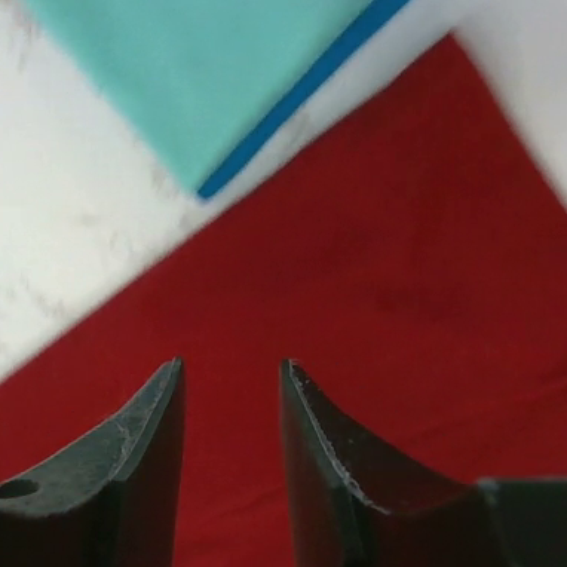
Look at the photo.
- Which side edge of the frame is the turquoise t-shirt @ (x=196, y=33) closest to: right or left?
- left
- Suppose a toy car drives from the red cloth @ (x=410, y=260) straight to the photo's left side. Does it have to cross the middle of the photo?
- yes
